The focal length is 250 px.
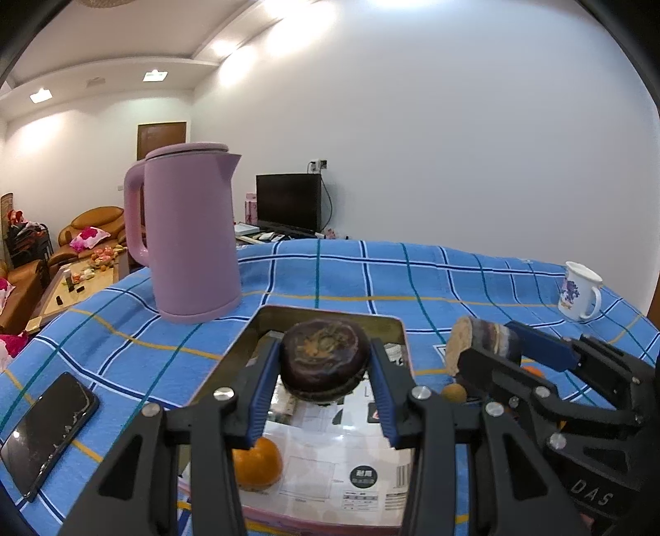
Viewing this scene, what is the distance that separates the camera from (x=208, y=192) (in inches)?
10.61

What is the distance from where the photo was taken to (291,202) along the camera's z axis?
195.7 cm

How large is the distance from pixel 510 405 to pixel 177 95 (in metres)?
5.01

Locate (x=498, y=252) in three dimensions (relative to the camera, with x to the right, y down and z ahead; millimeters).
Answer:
(1000, -170, 1175)

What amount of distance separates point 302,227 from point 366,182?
62.9cm

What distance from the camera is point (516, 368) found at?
0.269 feet

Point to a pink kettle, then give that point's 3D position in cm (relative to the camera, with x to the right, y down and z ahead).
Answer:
(186,235), at (-16.6, -5.7, 27.1)

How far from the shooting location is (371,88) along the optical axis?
1350 millimetres

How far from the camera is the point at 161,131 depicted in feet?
9.75

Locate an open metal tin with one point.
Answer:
(330, 316)

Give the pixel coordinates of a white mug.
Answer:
(580, 297)

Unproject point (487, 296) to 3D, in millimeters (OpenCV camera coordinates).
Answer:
(307, 27, 397)

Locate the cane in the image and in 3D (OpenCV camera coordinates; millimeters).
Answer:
(479, 340), at (81, 30, 110)

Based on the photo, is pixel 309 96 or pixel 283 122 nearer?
pixel 309 96

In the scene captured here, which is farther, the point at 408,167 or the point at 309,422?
the point at 408,167

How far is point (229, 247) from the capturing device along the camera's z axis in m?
0.33

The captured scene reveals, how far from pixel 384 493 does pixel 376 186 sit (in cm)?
169.4

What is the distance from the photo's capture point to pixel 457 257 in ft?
1.43

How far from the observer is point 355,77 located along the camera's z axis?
4.551 ft

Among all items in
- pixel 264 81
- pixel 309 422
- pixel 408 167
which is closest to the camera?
pixel 309 422

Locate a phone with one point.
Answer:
(45, 433)

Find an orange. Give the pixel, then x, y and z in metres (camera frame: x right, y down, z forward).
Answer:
[258,464], at (-0.038, 0.108, 0.117)

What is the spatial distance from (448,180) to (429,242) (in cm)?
40.6
